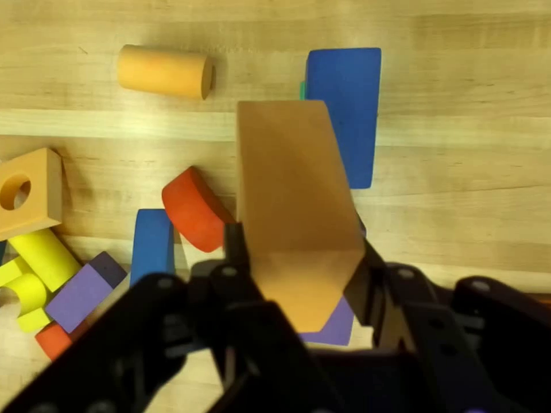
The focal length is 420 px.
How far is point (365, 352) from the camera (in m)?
0.10
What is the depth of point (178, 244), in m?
0.42
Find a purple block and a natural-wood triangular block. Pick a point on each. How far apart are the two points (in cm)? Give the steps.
Purple block: at (337, 329), depth ≈ 25.2 cm
Natural-wood triangular block: at (294, 177), depth ≈ 14.8 cm
Difference across the image ≈ 9.5 cm
Depth difference = 25.2 − 14.8 = 10.4 cm
Straight-line distance = √(difference across the image² + depth difference²) = √(9.5² + 10.4²) = 14.1 cm
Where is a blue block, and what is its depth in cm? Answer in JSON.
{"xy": [350, 102], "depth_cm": 22.2}
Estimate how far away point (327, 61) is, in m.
0.22
